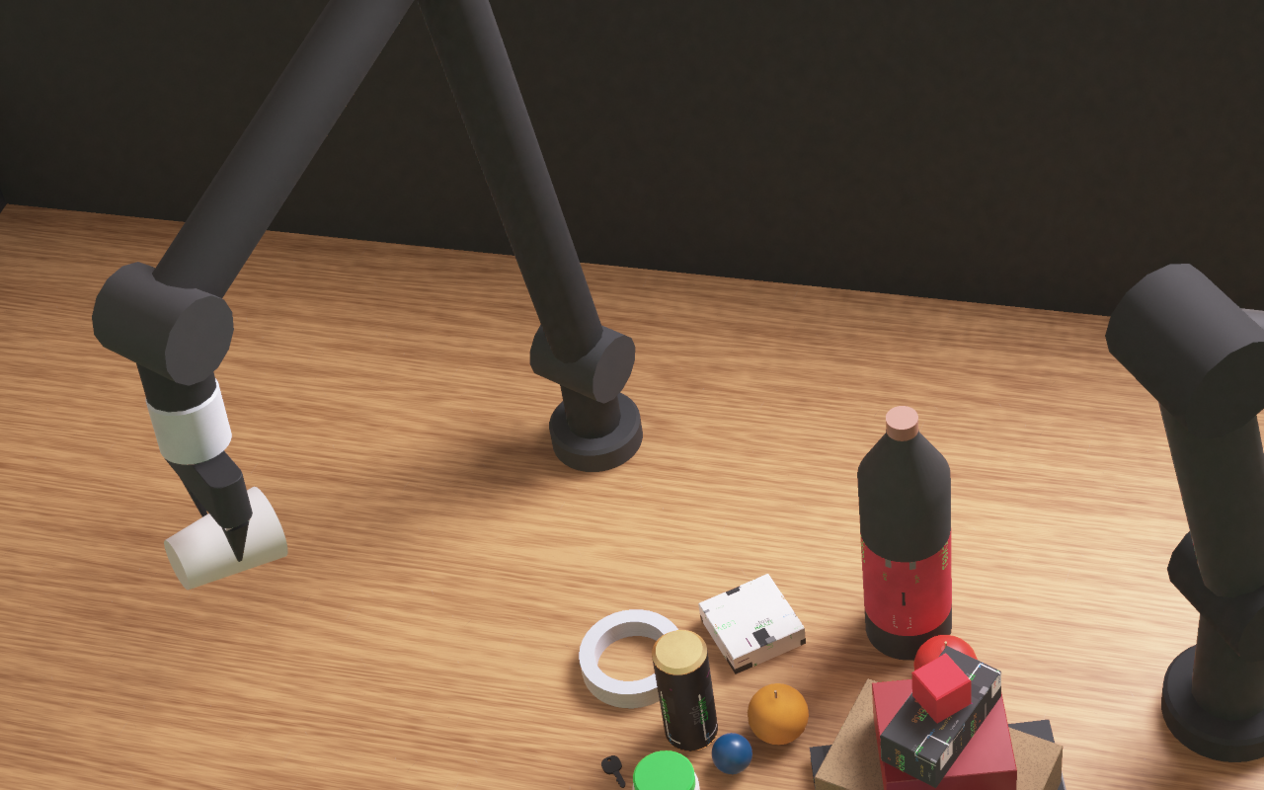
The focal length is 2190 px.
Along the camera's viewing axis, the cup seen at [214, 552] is 1.9m out.
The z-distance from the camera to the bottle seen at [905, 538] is 2.1m.
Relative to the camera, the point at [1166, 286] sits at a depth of 1.7m.
